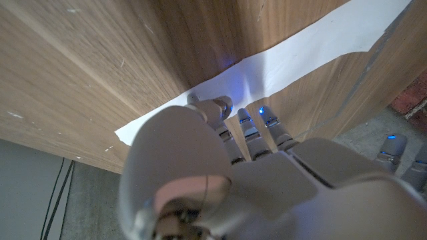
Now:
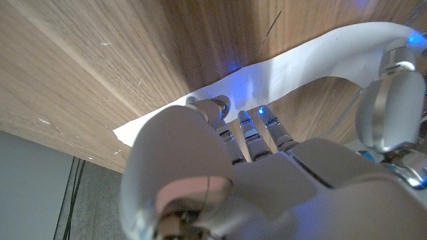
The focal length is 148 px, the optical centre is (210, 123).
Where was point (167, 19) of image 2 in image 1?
out of view
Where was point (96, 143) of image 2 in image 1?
[82, 138]
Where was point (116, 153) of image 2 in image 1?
[107, 150]
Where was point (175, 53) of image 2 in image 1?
[160, 21]
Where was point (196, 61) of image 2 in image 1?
[185, 31]
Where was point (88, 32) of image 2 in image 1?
out of view
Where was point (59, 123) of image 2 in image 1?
[33, 116]
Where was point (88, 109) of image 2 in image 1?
[66, 98]
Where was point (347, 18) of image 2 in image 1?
out of view
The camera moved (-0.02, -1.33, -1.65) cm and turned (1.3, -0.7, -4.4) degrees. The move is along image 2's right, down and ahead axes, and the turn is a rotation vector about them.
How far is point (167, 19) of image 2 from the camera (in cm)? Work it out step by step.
In image 1: out of view, so can't triangulate
Estimated depth ≈ 10.7 cm
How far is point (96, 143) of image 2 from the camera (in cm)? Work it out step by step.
In image 1: (82, 138)
Lens distortion: small
With the camera's turn undone = (82, 138) rotated by (-1.3, 0.7, 4.4) degrees = (84, 132)
Shift in x = 84 - 96 = -12 px
Pixels from centre = 84 - 210 = -126 px
Depth = (focal length · move right - pixels from centre · move ahead) / shift = (148 · (-0.02) - (-126) · (-1.65)) / (-12) = (-2.96 - 207.9) / (-12) = -210.86 / (-12) = 17.6 cm
